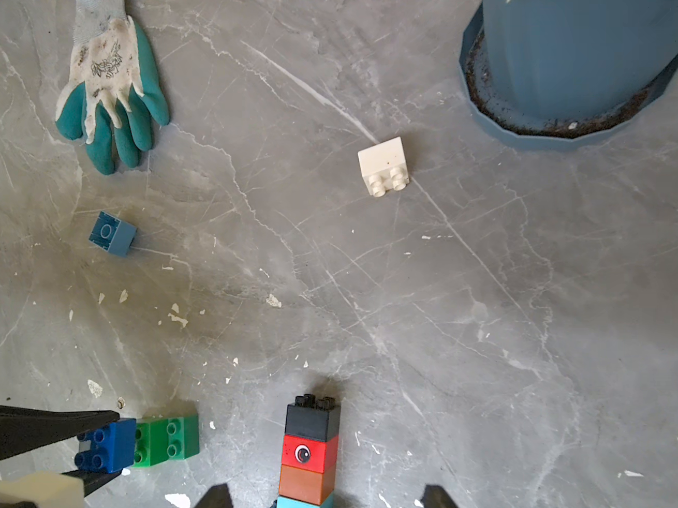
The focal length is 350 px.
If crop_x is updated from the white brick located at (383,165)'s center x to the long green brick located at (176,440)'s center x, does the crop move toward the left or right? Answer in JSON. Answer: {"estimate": "left"}
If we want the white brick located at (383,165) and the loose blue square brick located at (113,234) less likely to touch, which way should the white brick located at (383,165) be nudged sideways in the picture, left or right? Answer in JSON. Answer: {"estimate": "right"}
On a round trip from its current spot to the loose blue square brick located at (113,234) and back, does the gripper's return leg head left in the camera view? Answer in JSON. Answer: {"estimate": "no"}
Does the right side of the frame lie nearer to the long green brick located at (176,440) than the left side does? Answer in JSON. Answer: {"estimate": "no"}
